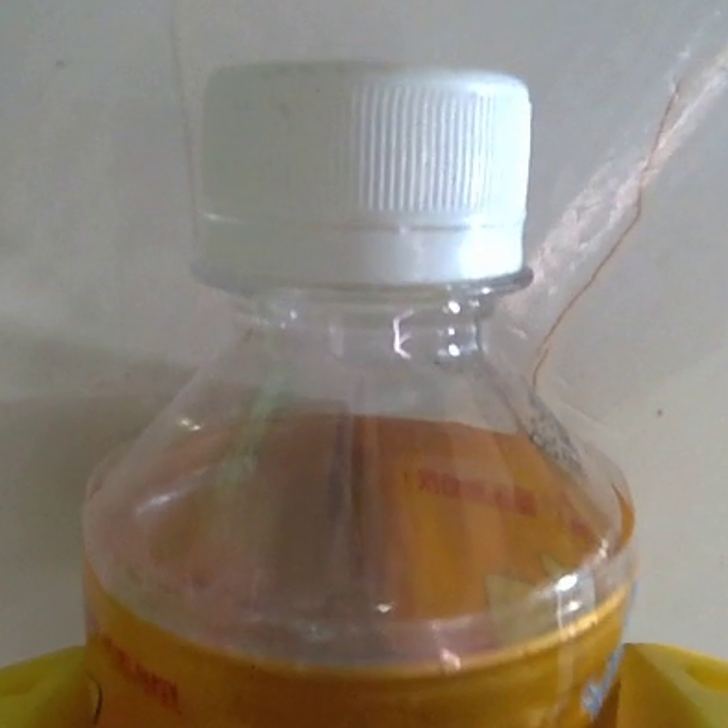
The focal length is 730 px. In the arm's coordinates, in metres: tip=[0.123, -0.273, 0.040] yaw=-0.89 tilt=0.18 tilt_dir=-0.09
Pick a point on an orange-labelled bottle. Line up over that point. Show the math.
Orange-labelled bottle: at (351, 582)
Where the gripper would land: (344, 584)
Offset right in the picture ≈ -0.003 m
Offset up in the picture ≈ 0.027 m
Picture right, in the arm's axes = (cos(yaw), sin(yaw)) = (cos(-0.89), sin(-0.89)) = (0.629, -0.777)
Picture up, in the arm's axes = (-sin(yaw), cos(yaw)) = (0.777, 0.629)
Move = offset right * picture right + offset up * picture up = -0.003 * (0.629, -0.777) + 0.027 * (0.777, 0.629) = (0.019, 0.019) m
New position = tip + move = (0.123, -0.273) + (0.019, 0.019) = (0.142, -0.254) m
Length of the move = sqrt(0.019^2 + 0.019^2) = 0.027 m
Lined up before moving (within 0.02 m)? 0.027 >= 0.02, so no
